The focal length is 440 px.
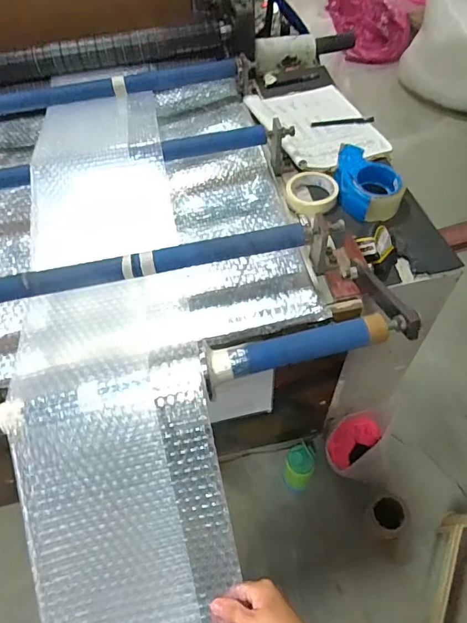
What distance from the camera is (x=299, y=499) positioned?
1.220 meters

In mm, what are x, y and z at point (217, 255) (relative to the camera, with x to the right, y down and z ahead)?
(-25, -85, 657)

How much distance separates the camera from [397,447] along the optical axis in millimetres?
1254

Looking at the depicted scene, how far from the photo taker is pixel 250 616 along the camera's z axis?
473mm

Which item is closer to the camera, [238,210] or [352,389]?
[238,210]

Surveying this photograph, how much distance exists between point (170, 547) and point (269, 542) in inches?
29.37

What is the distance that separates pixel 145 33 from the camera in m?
0.997

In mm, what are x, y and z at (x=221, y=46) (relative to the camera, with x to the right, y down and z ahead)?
(-29, -639, 1052)

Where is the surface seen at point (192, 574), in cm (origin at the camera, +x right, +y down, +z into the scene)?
(-4.7, 30.4, 50.4)

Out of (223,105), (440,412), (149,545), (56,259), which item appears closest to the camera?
(149,545)

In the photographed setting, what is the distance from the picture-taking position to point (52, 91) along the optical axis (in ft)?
3.387

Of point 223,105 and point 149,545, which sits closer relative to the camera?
point 149,545

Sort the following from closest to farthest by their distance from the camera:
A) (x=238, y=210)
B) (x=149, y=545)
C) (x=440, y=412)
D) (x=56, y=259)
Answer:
1. (x=149, y=545)
2. (x=56, y=259)
3. (x=238, y=210)
4. (x=440, y=412)

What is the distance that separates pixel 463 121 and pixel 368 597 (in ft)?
8.042

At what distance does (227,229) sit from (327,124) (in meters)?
0.380

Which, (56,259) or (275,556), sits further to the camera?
(275,556)

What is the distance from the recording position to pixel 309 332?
55.5 centimetres

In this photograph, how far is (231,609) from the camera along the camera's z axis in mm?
491

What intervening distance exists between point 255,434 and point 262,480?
0.488 ft

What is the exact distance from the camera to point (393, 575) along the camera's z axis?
1137mm

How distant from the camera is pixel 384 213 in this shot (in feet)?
2.625

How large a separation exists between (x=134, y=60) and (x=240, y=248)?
2.204 ft

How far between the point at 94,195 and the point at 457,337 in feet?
4.280
